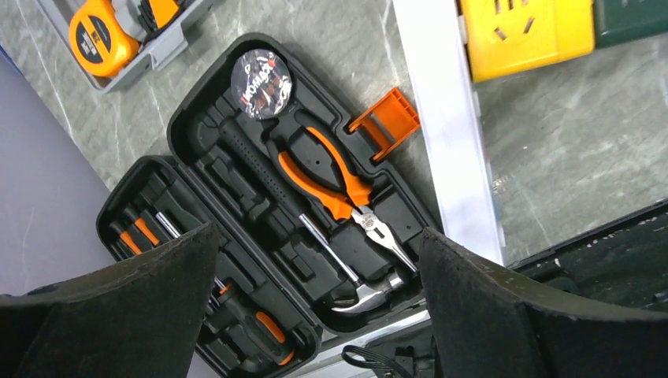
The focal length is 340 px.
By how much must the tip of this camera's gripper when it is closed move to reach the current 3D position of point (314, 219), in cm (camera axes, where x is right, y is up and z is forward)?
(-1.0, -0.8, 15.8)

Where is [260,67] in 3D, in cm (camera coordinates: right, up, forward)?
(-5.7, 9.7, 26.5)

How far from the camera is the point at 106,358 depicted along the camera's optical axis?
74 mm

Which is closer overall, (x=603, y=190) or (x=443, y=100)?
(x=443, y=100)

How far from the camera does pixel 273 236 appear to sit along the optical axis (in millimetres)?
322

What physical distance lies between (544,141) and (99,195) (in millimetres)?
455

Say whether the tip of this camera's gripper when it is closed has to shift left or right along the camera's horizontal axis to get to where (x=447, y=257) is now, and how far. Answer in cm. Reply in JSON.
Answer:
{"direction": "right", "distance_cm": 4.3}

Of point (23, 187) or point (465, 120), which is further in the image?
point (23, 187)

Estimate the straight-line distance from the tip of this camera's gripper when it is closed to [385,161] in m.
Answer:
0.120

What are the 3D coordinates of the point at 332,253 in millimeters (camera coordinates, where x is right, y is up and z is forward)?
(-1, -55, 301)

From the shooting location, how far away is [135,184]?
344 millimetres

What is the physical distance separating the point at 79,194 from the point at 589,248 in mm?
511

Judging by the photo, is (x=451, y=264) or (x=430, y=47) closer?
(x=451, y=264)

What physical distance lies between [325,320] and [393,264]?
85mm

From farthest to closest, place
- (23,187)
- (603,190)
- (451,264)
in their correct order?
(23,187) → (603,190) → (451,264)

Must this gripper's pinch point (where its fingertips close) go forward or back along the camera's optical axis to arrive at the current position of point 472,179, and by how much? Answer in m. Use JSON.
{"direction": "forward", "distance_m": 0.045}

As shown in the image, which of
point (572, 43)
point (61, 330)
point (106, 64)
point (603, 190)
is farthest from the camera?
point (106, 64)

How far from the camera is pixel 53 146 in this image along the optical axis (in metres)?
0.393

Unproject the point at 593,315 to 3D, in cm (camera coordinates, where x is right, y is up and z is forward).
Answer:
(3.9, -1.9, 5.1)

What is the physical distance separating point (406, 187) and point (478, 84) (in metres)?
0.093

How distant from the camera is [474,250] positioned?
0.675 feet

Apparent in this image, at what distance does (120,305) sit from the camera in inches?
3.08

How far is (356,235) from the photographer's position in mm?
286

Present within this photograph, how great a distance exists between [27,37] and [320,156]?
13.71 inches

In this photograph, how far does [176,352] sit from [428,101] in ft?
0.546

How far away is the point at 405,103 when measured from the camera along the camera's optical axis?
0.263m

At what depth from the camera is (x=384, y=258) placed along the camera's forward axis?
0.935ft
